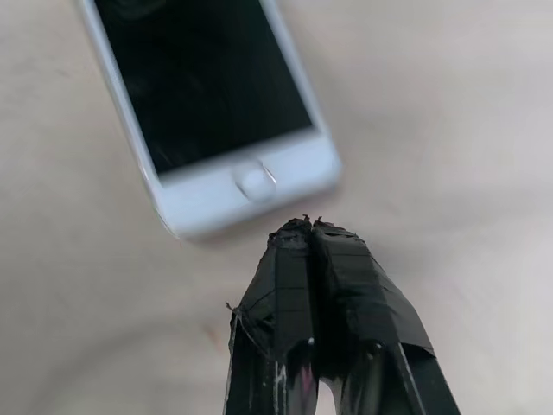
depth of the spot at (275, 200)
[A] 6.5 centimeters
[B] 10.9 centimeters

[B]

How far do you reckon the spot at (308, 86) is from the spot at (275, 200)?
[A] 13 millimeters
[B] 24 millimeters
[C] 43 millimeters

[C]

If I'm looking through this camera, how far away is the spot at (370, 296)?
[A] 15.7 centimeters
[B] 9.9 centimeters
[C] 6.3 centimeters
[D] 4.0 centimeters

[C]

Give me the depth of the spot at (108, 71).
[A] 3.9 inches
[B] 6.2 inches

[A]

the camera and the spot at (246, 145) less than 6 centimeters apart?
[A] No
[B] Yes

[A]

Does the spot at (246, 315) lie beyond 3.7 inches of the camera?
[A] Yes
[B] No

[B]

